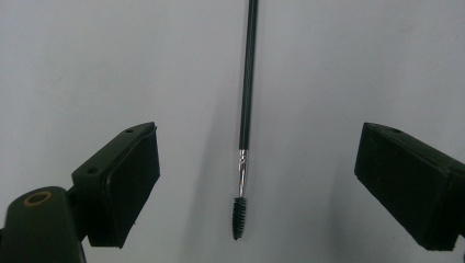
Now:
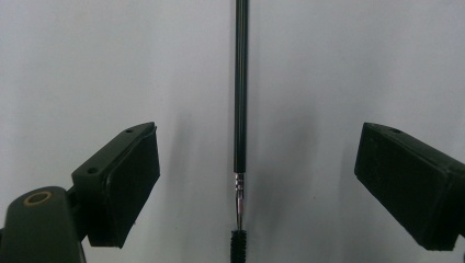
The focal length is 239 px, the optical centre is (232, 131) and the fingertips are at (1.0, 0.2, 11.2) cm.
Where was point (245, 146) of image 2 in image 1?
[249, 130]
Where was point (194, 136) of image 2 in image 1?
[203, 124]
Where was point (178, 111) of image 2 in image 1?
[187, 104]
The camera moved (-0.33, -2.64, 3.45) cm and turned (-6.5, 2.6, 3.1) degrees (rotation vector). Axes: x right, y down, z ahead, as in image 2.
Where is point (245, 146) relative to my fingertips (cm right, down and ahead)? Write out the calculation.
Match in image 1: (249, 130)
Lens distortion: small
With the camera's turn undone = (249, 130) rotated by (6.5, -2.6, -3.1) degrees = (237, 102)
Shift in y = 102 - 146 = -44 px
Pixels from centre = 102 - 131 = -29 px
Depth = (focal length × move down - pixels from centre × move ahead) / shift = (239 × (-2.64) - (-29) × 3.45) / (-44) = (-630.96 - (-100.05)) / (-44) = -530.91 / (-44) = 12.1 cm
Right of the camera = (x - centre x) × depth / focal length = (245 - 232) × 12.1 / 239 = 0.7 cm
Down from the camera = (y - centre y) × depth / focal length = (146 - 131) × 12.1 / 239 = 0.8 cm
Offset = (right, down, depth) - fingertips = (0.7, 0.8, 12.1) - (1.0, 0.2, 11.2) = (-0.3, 0.6, 0.9) cm
Would closing now pinch that exact spot? maybe
